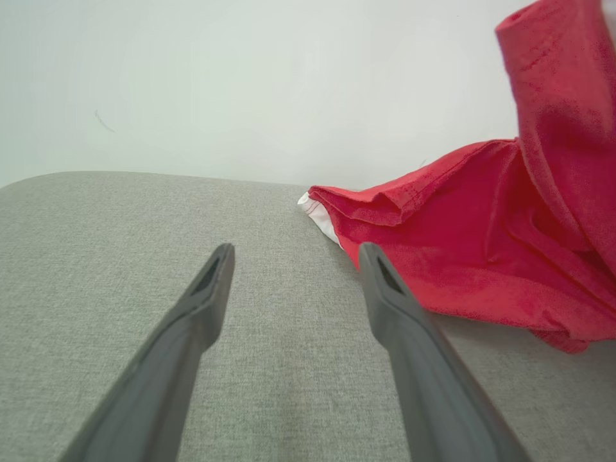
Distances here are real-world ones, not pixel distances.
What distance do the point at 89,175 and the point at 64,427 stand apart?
322mm

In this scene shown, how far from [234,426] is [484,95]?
60.6cm

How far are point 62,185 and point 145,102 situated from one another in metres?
0.21

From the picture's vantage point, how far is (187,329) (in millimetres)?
74

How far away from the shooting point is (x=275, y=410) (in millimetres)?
156

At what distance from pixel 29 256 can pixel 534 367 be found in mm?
361

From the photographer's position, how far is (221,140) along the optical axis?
51.9 cm

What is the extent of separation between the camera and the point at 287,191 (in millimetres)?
371

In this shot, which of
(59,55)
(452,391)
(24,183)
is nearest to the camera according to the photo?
(452,391)

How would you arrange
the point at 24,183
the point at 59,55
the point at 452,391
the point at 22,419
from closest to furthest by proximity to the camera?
the point at 452,391
the point at 22,419
the point at 24,183
the point at 59,55

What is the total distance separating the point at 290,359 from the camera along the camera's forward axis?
0.18m

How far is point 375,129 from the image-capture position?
0.54 meters

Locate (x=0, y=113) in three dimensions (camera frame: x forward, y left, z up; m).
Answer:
(0.452, 0.497, 0.191)

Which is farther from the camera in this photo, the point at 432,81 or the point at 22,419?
the point at 432,81

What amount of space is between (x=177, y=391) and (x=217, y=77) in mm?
502

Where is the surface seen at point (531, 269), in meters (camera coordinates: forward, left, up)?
(0.205, -0.143, -0.025)

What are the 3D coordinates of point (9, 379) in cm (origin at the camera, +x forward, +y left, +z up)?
(14.7, 15.4, -7.7)

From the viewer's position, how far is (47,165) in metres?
0.50

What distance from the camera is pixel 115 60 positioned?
1.445 feet

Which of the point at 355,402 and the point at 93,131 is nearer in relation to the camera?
the point at 355,402

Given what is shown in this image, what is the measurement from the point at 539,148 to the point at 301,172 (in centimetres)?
43.8

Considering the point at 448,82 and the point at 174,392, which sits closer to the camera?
the point at 174,392

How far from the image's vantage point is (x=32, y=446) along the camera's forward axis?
127 mm
